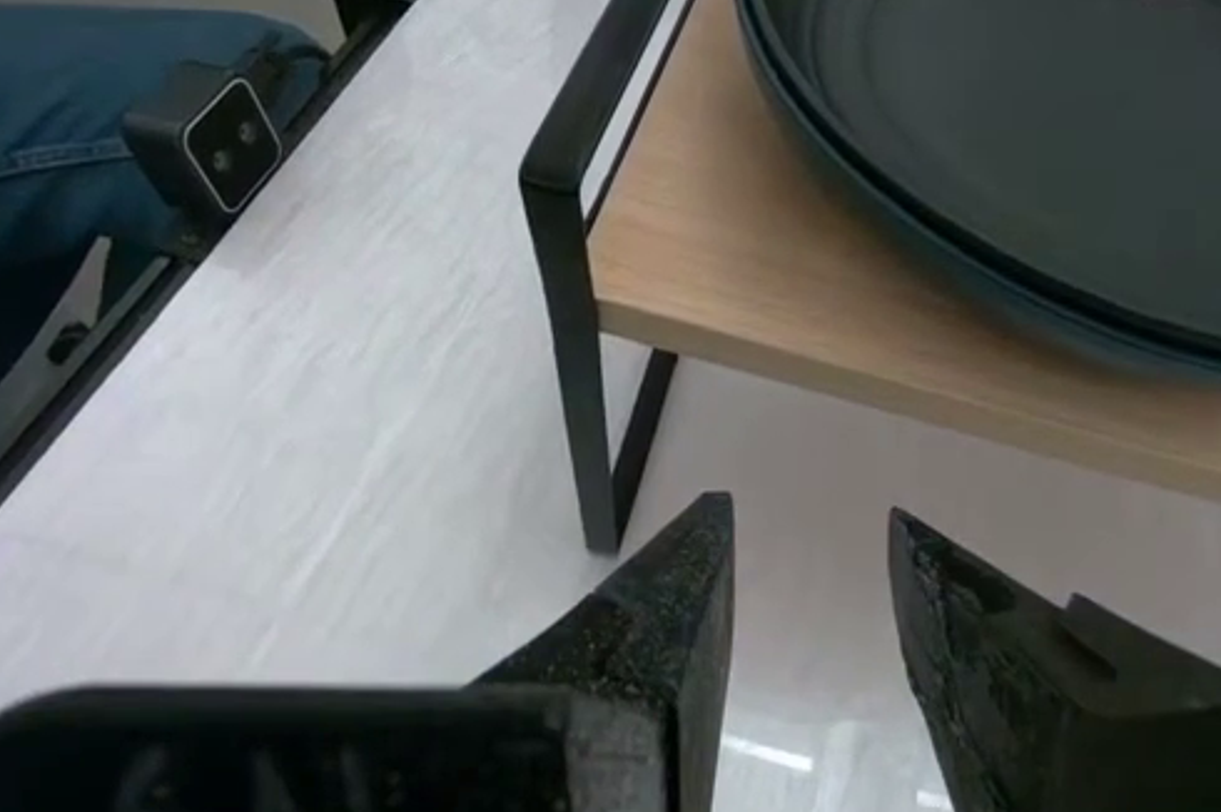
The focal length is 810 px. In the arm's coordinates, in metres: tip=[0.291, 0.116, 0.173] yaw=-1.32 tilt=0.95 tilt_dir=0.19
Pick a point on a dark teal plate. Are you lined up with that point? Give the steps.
Dark teal plate: pixel (968, 280)
Spot straight below the gripper: (703, 746)
Offset right in the image ≈ 0.035 m
Offset up in the image ≈ 0.051 m
Image right, in the arm's axes = (cos(yaw), sin(yaw)) = (cos(-1.32), sin(-1.32)) = (0.248, -0.969)
Image up, in the arm's axes = (-sin(yaw), cos(yaw)) = (0.969, 0.248)
Move = offset right × image right + offset up × image up = 0.035 × (0.248, -0.969) + 0.051 × (0.969, 0.248) = (0.058, -0.021) m
Target = tip + move = (0.291, 0.116) + (0.058, -0.021) = (0.349, 0.095) m
Length of the move = √(0.058² + (-0.021)²) = 0.062 m
Lined up (within 0.02 m)? 0.062 ≥ 0.02, so no
